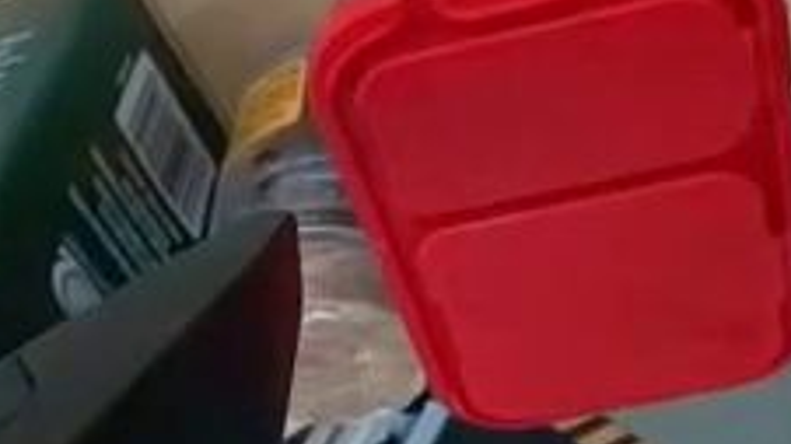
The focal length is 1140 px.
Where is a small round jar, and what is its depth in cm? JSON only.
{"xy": [274, 124], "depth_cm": 18.3}
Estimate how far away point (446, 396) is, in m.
0.14
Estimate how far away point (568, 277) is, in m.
0.13
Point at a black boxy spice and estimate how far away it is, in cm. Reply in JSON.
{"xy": [12, 232], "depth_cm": 14.4}
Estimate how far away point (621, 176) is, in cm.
11.8
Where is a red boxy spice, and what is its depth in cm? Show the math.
Position in the image: (558, 180)
Endpoints: (313, 123), (785, 5)
Size in pixels = sqrt((785 - 313)^2 + (123 - 5)^2) = 487 px
Real size: about 4.8 cm
Distance from the camera = focal length * real size / size in pixels = 1140 * 4.8 / 487 = 11.2 cm
